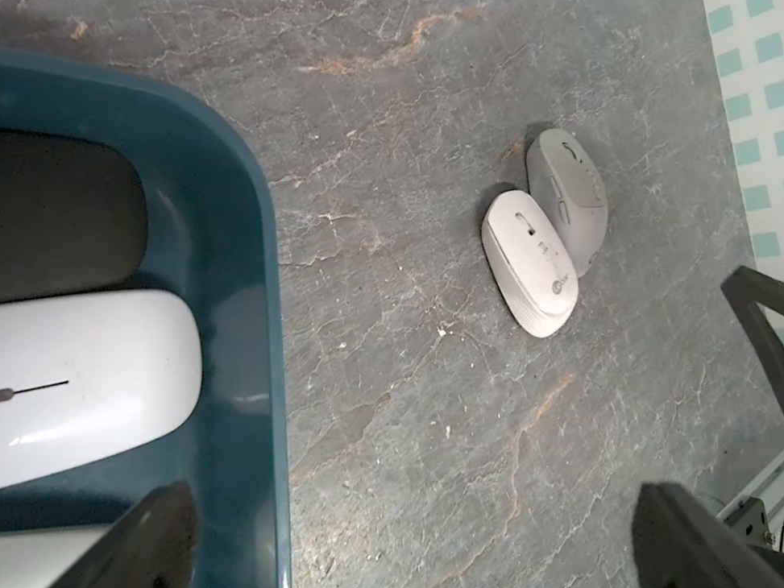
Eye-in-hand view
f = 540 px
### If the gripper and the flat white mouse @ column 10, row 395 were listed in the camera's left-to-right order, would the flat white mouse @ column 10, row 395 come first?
Yes

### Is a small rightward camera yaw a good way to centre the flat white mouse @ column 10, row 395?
No

